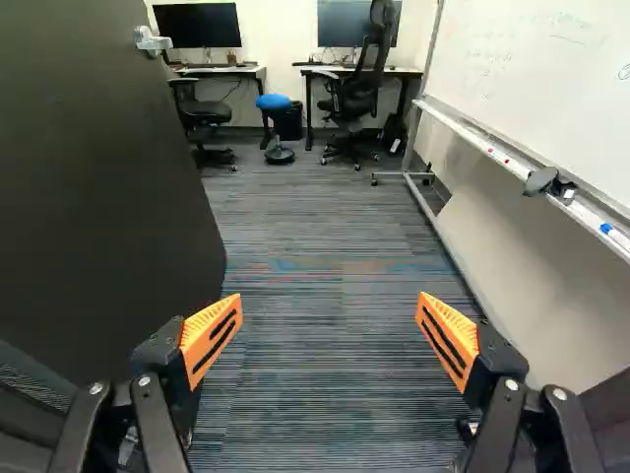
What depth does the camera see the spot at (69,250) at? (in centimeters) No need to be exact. 37
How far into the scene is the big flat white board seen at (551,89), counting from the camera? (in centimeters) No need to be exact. 71
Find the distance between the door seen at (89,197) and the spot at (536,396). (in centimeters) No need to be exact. 63
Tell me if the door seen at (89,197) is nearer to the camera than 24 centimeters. no
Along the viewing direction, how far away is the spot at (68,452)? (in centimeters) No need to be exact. 7
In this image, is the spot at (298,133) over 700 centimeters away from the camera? no
